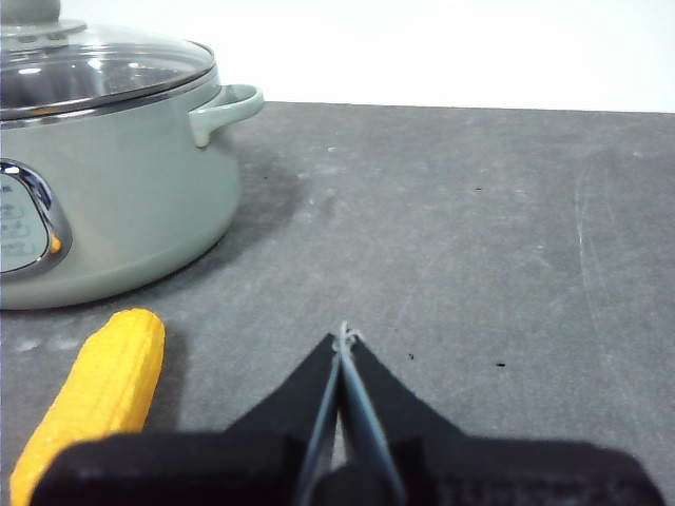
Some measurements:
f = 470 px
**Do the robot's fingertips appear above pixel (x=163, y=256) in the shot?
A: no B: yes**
A

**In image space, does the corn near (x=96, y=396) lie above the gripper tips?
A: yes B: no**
B

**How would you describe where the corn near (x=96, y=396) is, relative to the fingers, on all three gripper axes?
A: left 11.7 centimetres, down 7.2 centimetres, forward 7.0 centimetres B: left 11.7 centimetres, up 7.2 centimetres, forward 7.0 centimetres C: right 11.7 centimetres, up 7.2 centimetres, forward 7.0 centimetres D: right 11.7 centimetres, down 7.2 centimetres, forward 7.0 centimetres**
A

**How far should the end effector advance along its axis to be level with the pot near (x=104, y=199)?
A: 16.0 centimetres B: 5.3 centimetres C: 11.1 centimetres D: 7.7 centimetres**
A

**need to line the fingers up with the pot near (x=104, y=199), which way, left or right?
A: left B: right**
A

